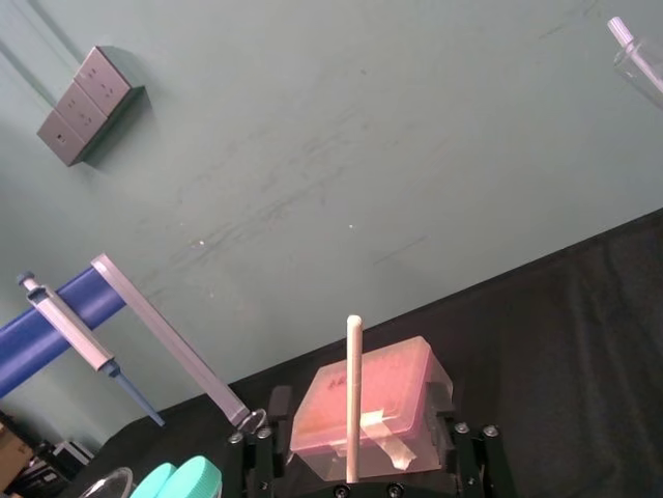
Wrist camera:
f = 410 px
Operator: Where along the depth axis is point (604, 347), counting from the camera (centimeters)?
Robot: 28.1
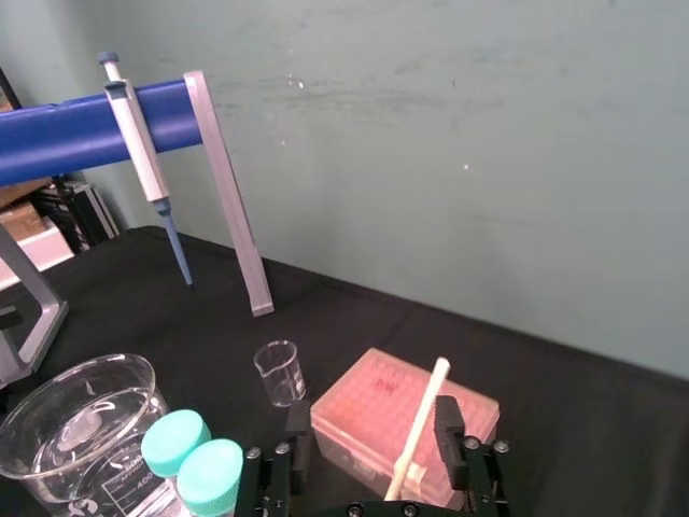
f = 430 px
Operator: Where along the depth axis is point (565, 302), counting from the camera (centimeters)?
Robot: 69.1
